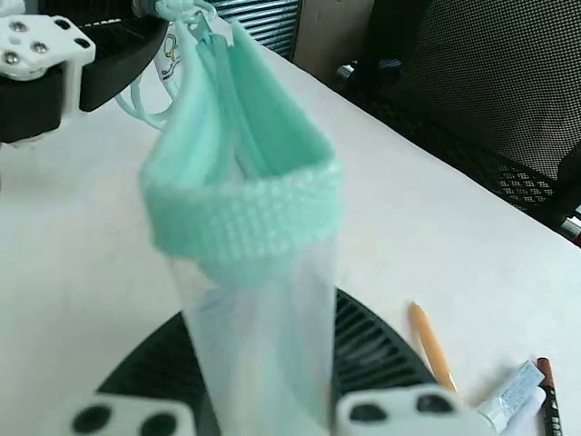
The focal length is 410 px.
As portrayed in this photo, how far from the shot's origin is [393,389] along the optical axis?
0.09m

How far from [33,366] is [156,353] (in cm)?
19.0

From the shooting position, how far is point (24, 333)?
0.24m

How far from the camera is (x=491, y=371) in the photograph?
326 mm

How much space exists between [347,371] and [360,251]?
0.28m

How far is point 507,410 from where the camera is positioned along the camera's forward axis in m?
0.29

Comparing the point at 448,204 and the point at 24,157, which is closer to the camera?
the point at 24,157

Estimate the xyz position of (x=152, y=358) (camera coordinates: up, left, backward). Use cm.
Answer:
(-3.0, 3.2, -8.9)

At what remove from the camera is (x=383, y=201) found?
16.72 inches

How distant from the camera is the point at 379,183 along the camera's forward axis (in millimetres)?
441

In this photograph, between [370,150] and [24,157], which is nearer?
[24,157]

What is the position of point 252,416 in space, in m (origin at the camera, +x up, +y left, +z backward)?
(-0.041, 0.010, -0.085)

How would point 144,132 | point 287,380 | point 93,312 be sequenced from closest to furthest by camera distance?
point 287,380, point 93,312, point 144,132

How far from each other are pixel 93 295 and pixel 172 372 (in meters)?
0.21

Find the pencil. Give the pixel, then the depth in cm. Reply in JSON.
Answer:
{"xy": [431, 347], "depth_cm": 30.6}

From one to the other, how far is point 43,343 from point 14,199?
0.12 metres

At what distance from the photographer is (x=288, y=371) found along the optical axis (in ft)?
0.28

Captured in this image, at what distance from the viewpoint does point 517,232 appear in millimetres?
460

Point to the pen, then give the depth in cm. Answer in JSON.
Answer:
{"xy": [545, 386], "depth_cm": 31.0}
